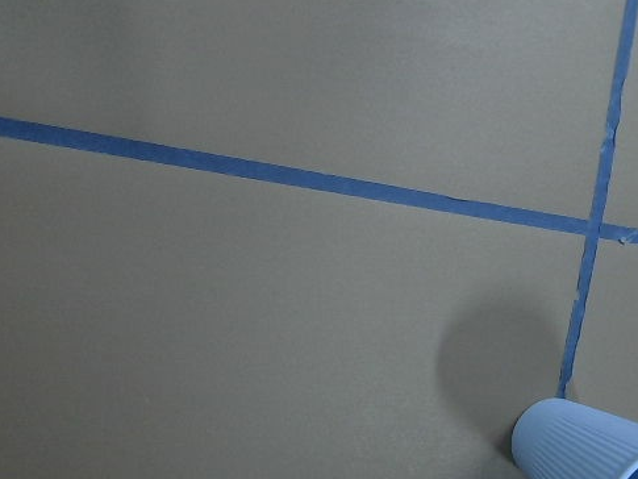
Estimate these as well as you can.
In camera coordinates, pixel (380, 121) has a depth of 35.6 cm.
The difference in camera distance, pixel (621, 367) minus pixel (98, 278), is 7.1 cm.
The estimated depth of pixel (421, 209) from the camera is 36.5 cm.
